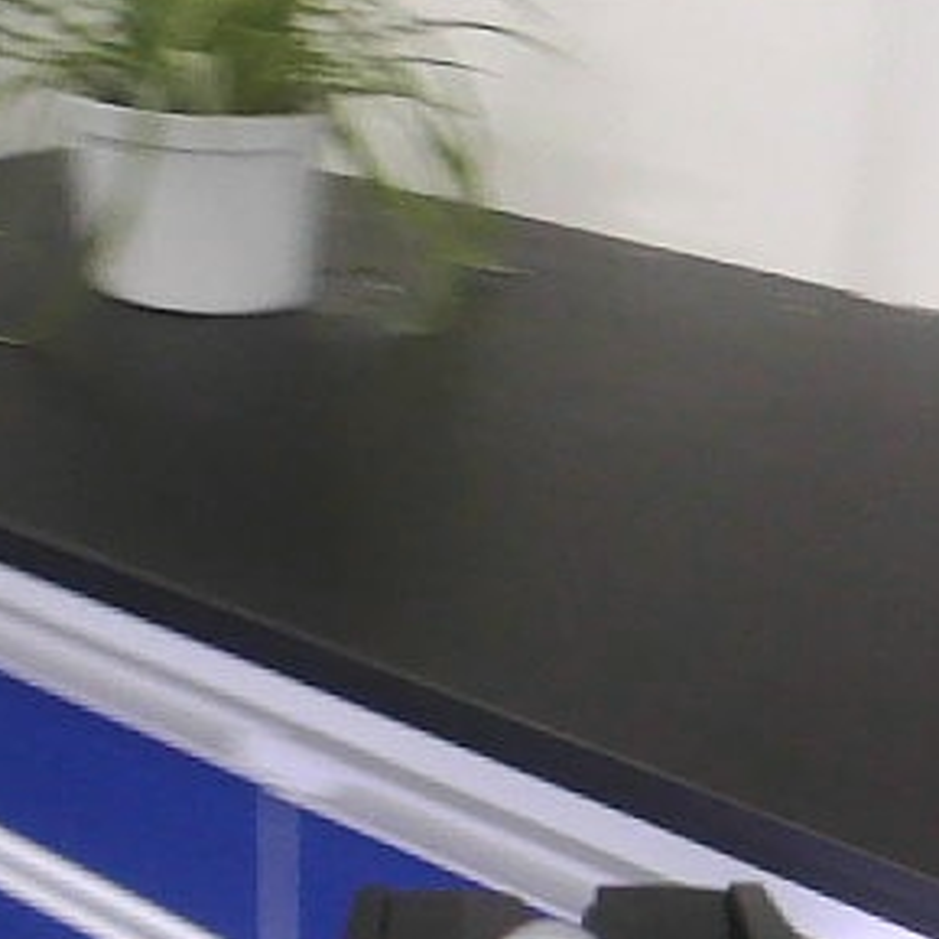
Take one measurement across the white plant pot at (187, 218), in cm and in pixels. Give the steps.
Actual size: about 11.9 cm
Edge pixels: (181, 309), (195, 118)
Size in the image = sqrt((195 - 181)^2 + (309 - 118)^2) = 192 px
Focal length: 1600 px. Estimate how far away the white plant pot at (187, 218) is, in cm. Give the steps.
Distance from the camera = focal length * actual size / size in the image = 1600 * 11.9 / 192 = 99.2 cm
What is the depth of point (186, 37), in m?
0.998
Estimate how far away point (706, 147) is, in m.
1.308
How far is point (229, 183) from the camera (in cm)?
101.4
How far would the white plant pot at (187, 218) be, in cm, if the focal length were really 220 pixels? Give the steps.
Distance from the camera = focal length * actual size / size in the image = 220 * 11.9 / 192 = 13.6 cm
